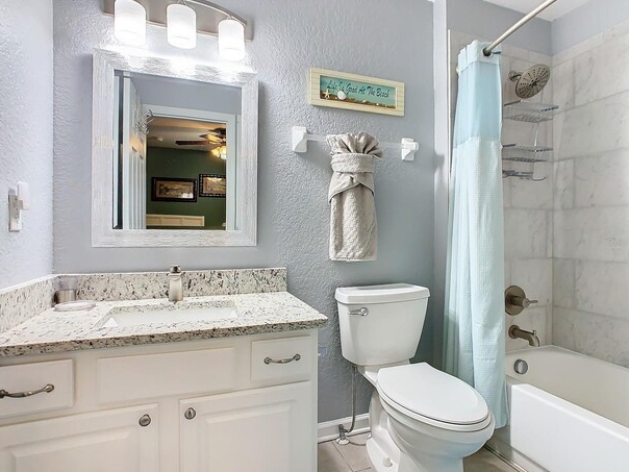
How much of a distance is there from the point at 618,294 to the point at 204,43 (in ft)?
7.92

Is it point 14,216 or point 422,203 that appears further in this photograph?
point 422,203

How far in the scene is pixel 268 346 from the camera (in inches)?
42.1

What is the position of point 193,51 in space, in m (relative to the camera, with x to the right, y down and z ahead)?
(-0.55, -0.83, 1.52)

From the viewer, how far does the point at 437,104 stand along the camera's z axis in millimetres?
1917

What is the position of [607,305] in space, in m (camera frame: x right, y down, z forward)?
(1.58, 0.38, 1.80)

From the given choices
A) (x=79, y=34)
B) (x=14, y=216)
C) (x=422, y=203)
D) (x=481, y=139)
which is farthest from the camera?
(x=422, y=203)

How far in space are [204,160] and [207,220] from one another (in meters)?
0.27

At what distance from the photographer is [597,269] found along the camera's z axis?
1853 mm

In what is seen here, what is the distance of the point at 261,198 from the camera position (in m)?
1.62

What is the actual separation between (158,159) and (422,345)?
1681 mm

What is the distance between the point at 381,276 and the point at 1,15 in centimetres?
179

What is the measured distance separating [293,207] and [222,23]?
87 cm

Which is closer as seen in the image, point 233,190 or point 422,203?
point 233,190

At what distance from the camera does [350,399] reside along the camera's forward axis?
1778 millimetres

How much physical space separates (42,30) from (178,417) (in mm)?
1470

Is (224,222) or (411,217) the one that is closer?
(224,222)

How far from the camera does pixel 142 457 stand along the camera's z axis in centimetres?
95

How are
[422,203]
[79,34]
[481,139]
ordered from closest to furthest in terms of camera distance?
[79,34]
[481,139]
[422,203]

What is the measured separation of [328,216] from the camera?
1.72 metres

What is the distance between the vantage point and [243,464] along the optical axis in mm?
1038

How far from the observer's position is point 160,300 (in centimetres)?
139

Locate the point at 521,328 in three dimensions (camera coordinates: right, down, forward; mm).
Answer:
(1243, 558, 2008)
